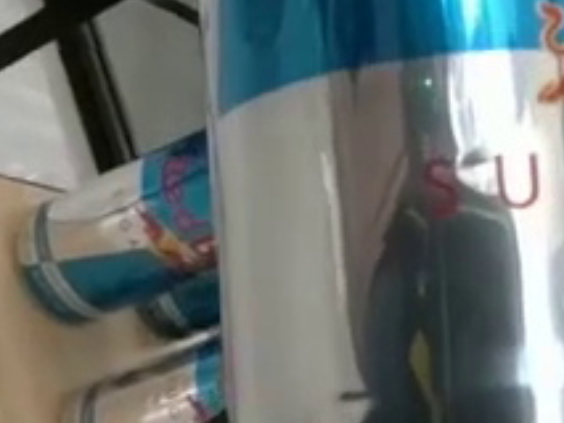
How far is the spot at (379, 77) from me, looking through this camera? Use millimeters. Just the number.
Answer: 80
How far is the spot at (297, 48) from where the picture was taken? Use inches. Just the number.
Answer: 3.3
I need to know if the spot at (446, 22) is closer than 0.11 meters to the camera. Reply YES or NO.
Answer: YES.
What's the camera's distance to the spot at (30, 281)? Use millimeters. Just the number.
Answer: 362
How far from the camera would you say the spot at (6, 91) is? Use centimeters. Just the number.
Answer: 49.3
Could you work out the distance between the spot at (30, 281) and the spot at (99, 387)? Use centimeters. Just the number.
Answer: 5.2
